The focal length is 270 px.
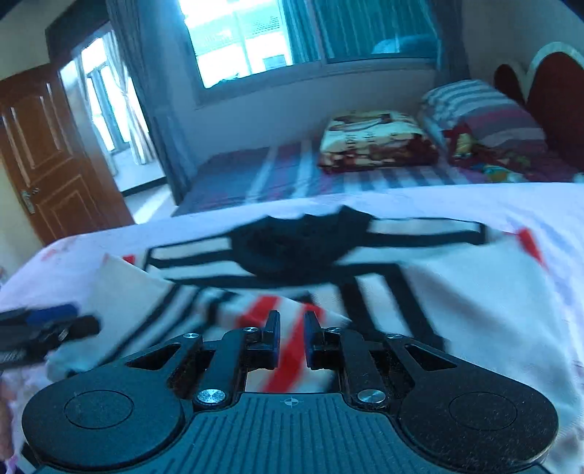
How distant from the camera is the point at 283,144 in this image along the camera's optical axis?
1548 mm

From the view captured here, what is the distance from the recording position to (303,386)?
0.494 feet

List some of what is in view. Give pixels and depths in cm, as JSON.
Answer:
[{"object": "sweater", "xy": [456, 292], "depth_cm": 16.8}]

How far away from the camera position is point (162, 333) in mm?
209

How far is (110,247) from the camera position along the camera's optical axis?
1.252 feet

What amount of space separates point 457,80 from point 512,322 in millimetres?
1742

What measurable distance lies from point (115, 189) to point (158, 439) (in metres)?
2.51

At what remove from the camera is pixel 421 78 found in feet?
4.10

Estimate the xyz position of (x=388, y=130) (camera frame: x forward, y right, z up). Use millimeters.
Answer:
(971, 387, 488)

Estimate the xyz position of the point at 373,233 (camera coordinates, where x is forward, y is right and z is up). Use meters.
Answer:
(0.254, 0.078, 0.017)

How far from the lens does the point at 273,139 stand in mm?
1567

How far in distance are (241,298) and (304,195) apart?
78.0 cm

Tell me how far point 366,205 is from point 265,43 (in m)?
1.75

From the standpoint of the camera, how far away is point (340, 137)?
104.9cm

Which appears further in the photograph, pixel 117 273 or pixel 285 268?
pixel 117 273

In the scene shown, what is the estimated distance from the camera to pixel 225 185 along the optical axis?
1.22 meters

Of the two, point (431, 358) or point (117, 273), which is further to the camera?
point (117, 273)

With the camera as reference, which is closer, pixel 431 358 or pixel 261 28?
pixel 431 358
